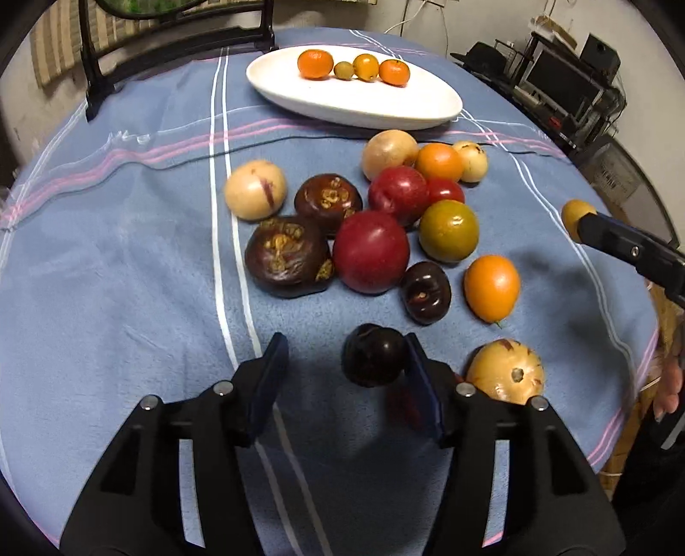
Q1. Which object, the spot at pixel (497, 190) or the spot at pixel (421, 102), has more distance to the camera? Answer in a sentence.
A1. Comparing how far the spot at pixel (497, 190) and the spot at pixel (421, 102) are from the camera, the farther is the spot at pixel (421, 102).

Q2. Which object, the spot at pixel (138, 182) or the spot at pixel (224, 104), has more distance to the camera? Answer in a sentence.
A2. Comparing how far the spot at pixel (138, 182) and the spot at pixel (224, 104) are from the camera, the farther is the spot at pixel (224, 104).

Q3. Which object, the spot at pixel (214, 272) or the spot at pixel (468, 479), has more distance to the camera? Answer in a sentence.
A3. Comparing how far the spot at pixel (214, 272) and the spot at pixel (468, 479) are from the camera, the farther is the spot at pixel (214, 272).

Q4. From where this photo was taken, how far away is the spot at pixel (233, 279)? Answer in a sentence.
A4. In camera coordinates, the spot at pixel (233, 279) has a depth of 12.8 cm.

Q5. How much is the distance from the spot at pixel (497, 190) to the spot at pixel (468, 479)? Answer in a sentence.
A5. The vector from the spot at pixel (497, 190) to the spot at pixel (468, 479) has a length of 24.1 cm.

